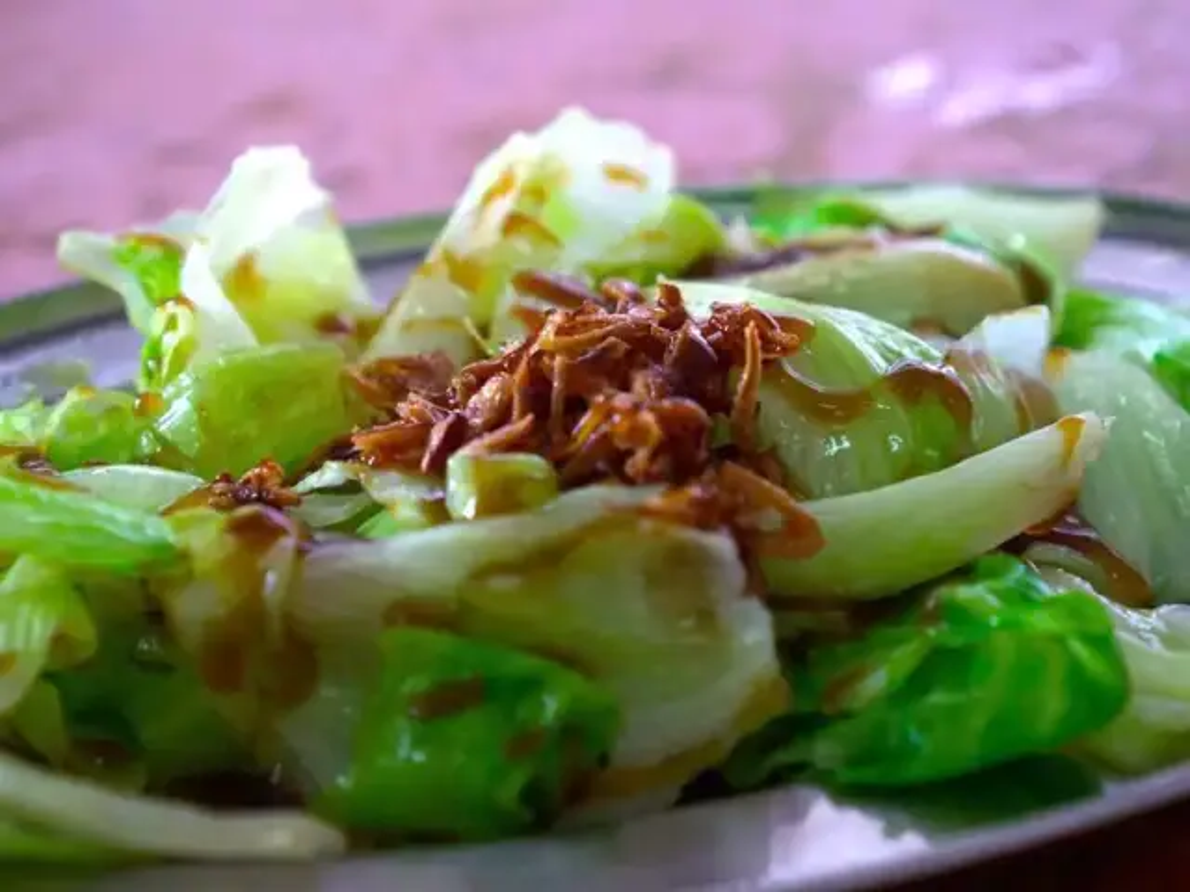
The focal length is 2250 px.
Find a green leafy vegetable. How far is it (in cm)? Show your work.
Position in the image: (573, 617)
Edge pixels: (302, 569), (774, 662)
Size in the image = √((774 − 302)² + (662 − 569)²) = 481 px
Physical size ≈ 7.1 cm
Depth = focal length × physical size / size in the image = 2250 × 7.1 / 481 = 33.2 cm
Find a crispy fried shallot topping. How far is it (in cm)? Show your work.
Position in the image: (608, 406)
Edge pixels: (356, 372), (753, 424)
Size in the image = √((753 − 356)² + (424 − 372)²) = 400 px
Physical size ≈ 6.4 cm
Depth = focal length × physical size / size in the image = 2250 × 6.4 / 400 = 36.0 cm
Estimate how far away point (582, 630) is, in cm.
33.4
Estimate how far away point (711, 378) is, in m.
0.361
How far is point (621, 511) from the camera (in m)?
0.333
